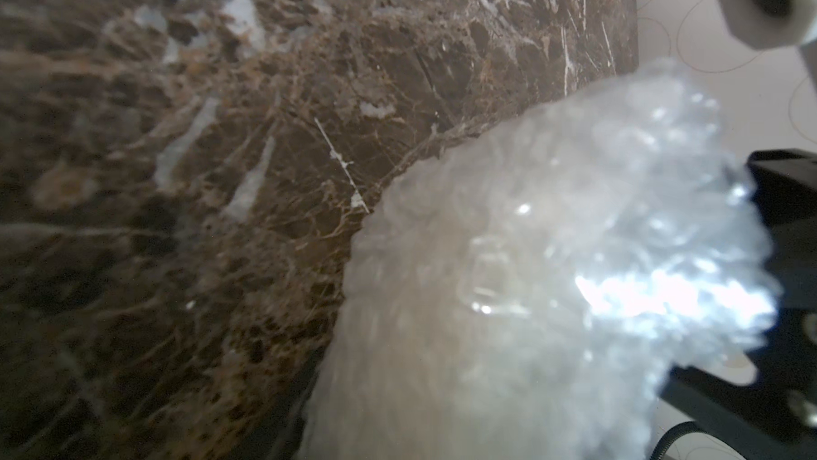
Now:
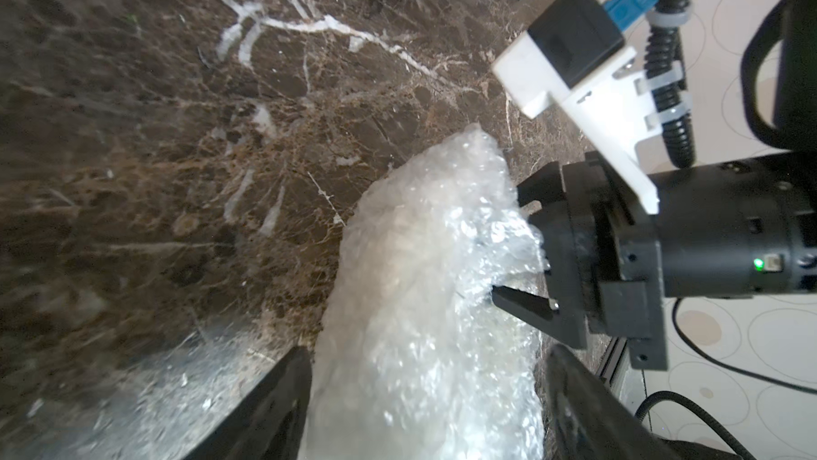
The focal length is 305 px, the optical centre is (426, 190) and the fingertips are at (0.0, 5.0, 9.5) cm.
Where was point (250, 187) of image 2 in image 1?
[211, 130]
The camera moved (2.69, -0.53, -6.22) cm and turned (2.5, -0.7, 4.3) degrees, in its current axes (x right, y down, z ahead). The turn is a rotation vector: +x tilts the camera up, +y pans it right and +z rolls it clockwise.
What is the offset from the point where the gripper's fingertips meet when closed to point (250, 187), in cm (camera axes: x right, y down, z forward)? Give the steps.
Same point in image 1: (211, 130)
Lens distortion: small
With the camera's turn undone = (211, 130) rotated by (-2.5, 0.7, -4.3) degrees = (215, 160)
Shift in x = 215 - 250 = -35 px
Pixels from centre = 215 - 426 = -211 px
Depth = (focal length * move right - pixels from centre * move ahead) / shift = (305 * 2.69 - (-211) * (-6.22)) / (-35) = (820.45 - 1312.42) / (-35) = -491.97 / (-35) = 14.1 cm
Right of the camera = (x - centre x) * depth / focal length = (250 - 426) * 14.1 / 305 = -8.1 cm
Down from the camera = (y - centre y) * depth / focal length = (187 - 190) * 14.1 / 305 = -0.1 cm
Offset = (right, down, depth) - fingertips = (-8.1, -0.1, 14.1) - (0.0, 5.0, 9.5) = (-8.1, -5.1, 4.6) cm
Between the fingers? no
